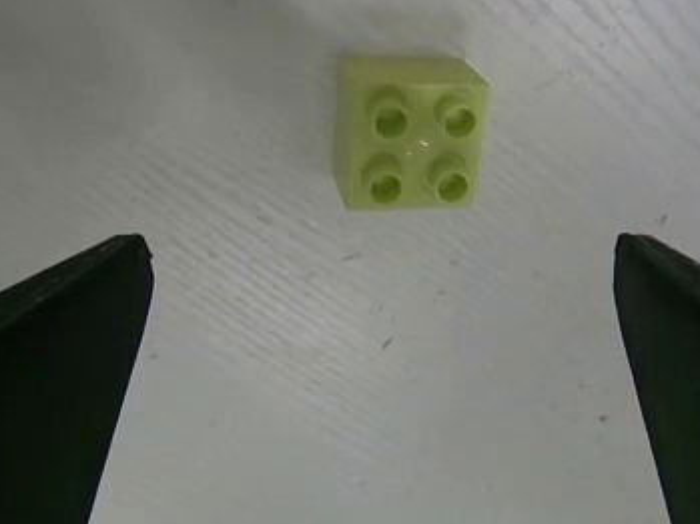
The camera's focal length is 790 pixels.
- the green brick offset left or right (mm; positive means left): -7
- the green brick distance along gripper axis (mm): 39
